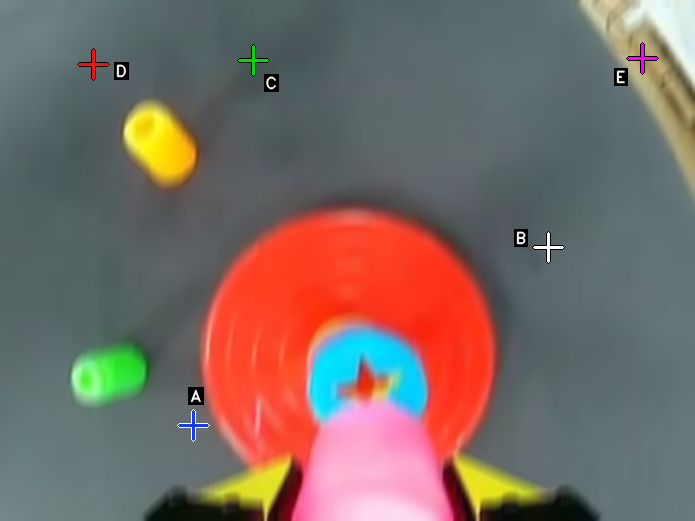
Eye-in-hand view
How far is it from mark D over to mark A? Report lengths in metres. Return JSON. {"result_m": 0.280}
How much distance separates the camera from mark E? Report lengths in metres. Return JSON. {"result_m": 1.113}
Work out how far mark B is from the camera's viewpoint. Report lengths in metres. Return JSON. {"result_m": 0.265}
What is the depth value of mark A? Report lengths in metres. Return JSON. {"result_m": 0.243}
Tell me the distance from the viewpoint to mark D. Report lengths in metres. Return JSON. {"result_m": 0.275}
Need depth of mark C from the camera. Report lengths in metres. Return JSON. {"result_m": 0.276}
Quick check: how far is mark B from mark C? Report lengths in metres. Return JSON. {"result_m": 0.237}
